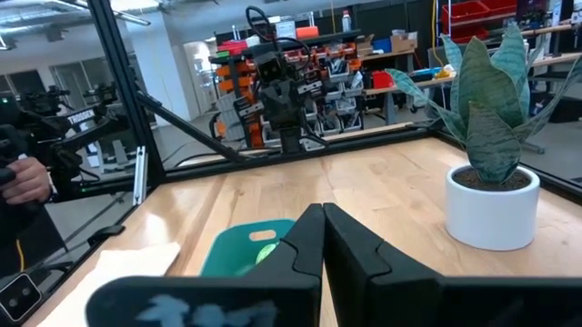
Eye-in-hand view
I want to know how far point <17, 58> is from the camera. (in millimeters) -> 3936 mm.
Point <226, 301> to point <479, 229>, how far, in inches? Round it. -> Close to 14 in.
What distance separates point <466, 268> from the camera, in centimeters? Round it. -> Roughly 31 cm.
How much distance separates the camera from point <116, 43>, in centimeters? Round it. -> 64 cm from the camera.
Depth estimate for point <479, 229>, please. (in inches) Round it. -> The depth is 13 in.
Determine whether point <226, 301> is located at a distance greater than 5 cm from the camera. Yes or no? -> no
